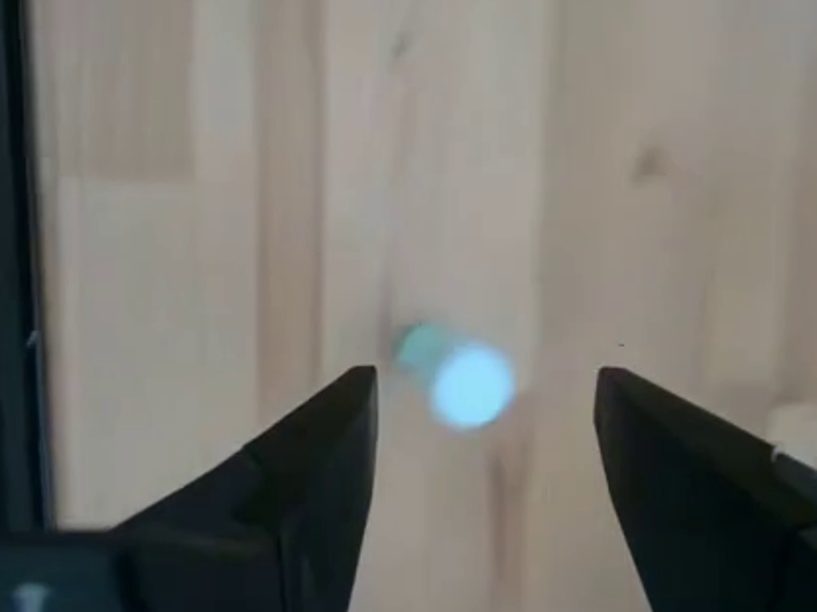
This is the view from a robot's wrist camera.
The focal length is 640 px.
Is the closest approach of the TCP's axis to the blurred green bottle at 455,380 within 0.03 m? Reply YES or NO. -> NO
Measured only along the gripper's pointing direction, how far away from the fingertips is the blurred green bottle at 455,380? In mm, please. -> 88
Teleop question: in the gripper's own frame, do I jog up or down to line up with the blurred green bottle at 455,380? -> down
